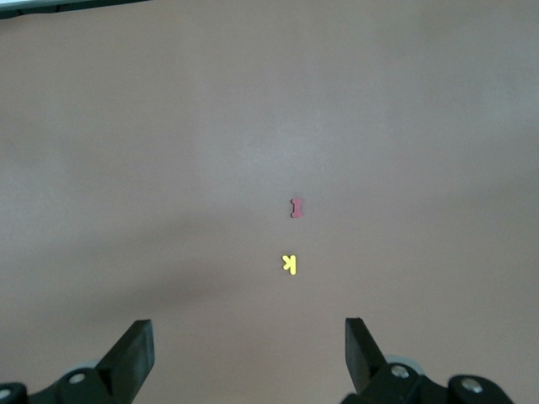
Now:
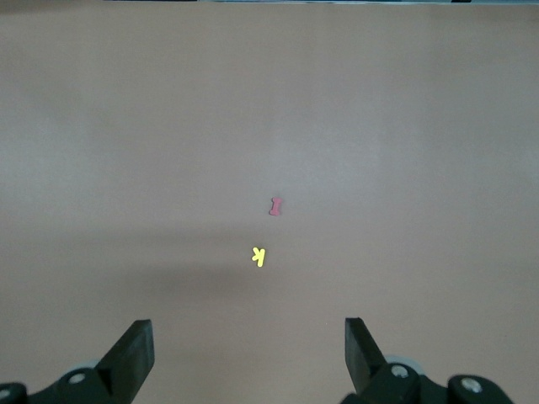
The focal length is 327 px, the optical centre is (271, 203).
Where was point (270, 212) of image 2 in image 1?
[292, 215]
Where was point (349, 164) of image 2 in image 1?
[361, 148]
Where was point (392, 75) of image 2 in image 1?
[386, 46]
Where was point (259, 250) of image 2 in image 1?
[289, 257]
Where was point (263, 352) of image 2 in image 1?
[314, 360]
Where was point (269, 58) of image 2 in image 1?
[256, 50]
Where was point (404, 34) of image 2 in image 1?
[390, 0]
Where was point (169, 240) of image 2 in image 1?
[190, 270]
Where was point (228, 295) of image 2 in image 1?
[266, 311]
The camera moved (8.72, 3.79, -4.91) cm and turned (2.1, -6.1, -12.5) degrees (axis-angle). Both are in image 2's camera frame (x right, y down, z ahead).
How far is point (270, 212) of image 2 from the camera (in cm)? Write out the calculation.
Same point in image 1: (292, 215)
Lens distortion: small
With the camera's turn undone = (292, 215) rotated by (-2.1, 6.1, 12.5) degrees = (323, 235)
Shift in x = 323 - 270 = 53 px
Pixels from centre = 323 - 271 = 52 px
Depth = (focal length · move right - pixels from centre · move ahead) / shift = (327 · 8.72 - 52 · (-4.91)) / 53 = (2851.44 - (-255.32)) / 53 = 3106.76 / 53 = 58.6 cm
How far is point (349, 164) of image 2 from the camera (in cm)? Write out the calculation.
Same point in image 1: (361, 148)
Lens distortion: small
With the camera's turn undone = (361, 148) rotated by (-2.1, 6.1, 12.5) degrees = (408, 184)
Shift in x = 408 - 349 = 59 px
Pixels from centre = 408 - 271 = 137 px
Depth = (focal length · move right - pixels from centre · move ahead) / shift = (327 · 8.72 - 137 · (-4.91)) / 59 = (2851.44 - (-672.67)) / 59 = 3524.11 / 59 = 59.7 cm
